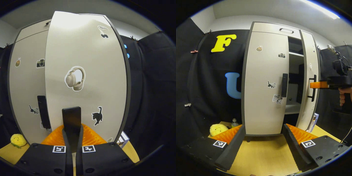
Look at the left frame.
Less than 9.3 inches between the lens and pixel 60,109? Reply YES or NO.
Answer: YES
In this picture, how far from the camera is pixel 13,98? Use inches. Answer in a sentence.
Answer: The distance between the lens and pixel 13,98 is 7.0 inches.
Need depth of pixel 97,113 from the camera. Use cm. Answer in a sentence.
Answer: The distance from the camera to pixel 97,113 is 16.7 centimeters.
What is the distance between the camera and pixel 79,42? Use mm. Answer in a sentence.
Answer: The z-distance from the camera to pixel 79,42 is 142 millimeters.
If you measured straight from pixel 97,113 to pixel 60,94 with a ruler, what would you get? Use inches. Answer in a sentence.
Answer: distance from pixel 97,113 to pixel 60,94 is roughly 3.7 inches
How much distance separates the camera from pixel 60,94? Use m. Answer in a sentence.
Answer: Along the camera's viewing axis, pixel 60,94 is 0.132 meters out.
